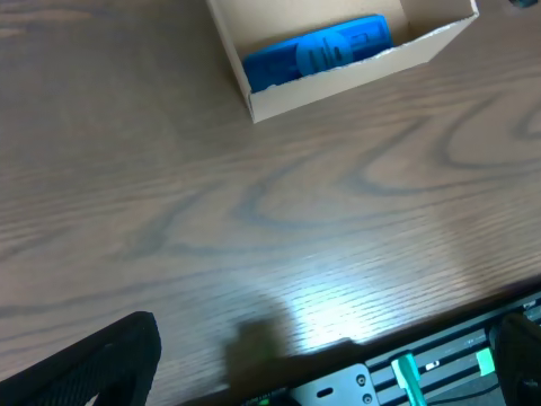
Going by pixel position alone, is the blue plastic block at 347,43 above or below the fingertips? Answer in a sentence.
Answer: In the image, the blue plastic block at 347,43 is above the fingertips.
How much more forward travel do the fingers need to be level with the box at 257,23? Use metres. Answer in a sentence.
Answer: Looking down the gripper's axis, the fingertips are behind the box at 257,23 by 0.326 m.
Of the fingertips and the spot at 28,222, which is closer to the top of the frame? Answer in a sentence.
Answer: The spot at 28,222 is nearer the top of the frame than the fingertips.
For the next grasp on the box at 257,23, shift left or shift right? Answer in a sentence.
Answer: Relative to the gripper, the box at 257,23 is on the left.
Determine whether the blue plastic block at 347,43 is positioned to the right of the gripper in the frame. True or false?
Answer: true
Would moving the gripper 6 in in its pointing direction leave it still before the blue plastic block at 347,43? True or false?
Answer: true
